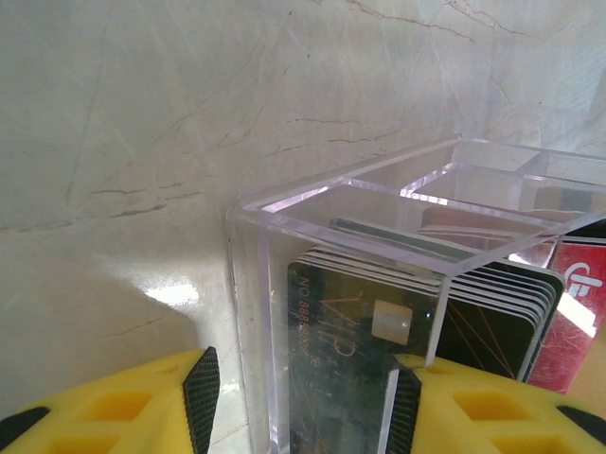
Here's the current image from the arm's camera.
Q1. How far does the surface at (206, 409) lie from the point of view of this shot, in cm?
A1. Approximately 8.4 cm

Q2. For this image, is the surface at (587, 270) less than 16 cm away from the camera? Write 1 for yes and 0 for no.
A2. 1

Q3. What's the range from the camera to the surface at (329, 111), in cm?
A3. Approximately 9.4 cm

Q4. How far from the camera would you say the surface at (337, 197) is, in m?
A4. Approximately 0.106 m

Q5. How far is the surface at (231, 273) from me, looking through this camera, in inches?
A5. Approximately 3.7 in

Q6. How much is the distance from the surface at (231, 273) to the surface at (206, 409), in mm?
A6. Approximately 31 mm

